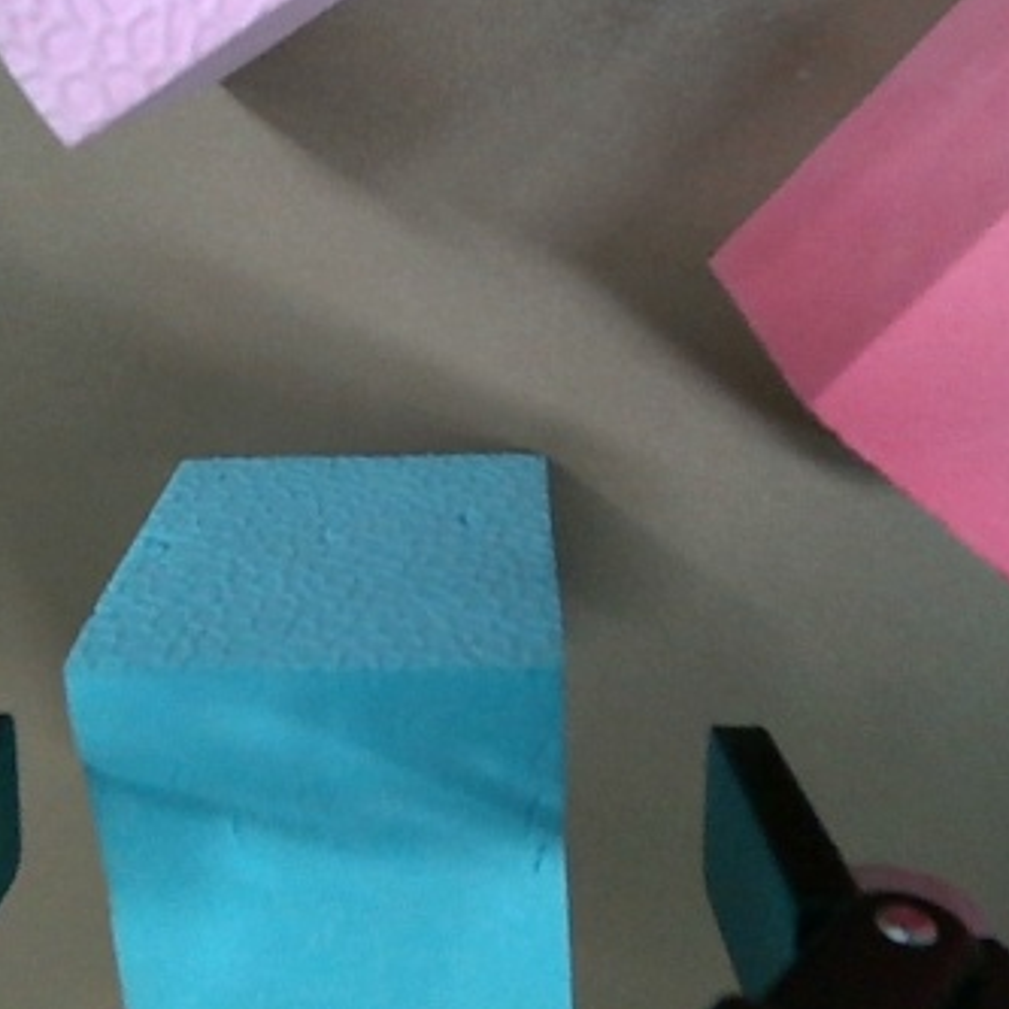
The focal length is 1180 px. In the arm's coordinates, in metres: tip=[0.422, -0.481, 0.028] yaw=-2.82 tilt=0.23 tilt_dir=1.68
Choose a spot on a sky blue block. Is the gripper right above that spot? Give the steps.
Sky blue block: at (322, 734)
Where the gripper would land: (363, 783)
Offset right in the picture ≈ -0.001 m
Offset up in the picture ≈ 0.025 m
Picture right, in the arm's axes = (cos(yaw), sin(yaw)) = (cos(-2.82), sin(-2.82)) = (-0.949, -0.316)
Picture up, in the arm's axes = (-sin(yaw), cos(yaw)) = (0.316, -0.949)
Move = offset right · picture right + offset up · picture up = -0.001 · (-0.949, -0.316) + 0.025 · (0.316, -0.949) = (0.009, -0.023) m
New position = tip + move = (0.422, -0.481) + (0.009, -0.023) = (0.431, -0.504) m
Length of the move = √(0.009² + (-0.023)²) = 0.025 m
Lined up (within 0.02 m)? 0.025 ≥ 0.02, so no
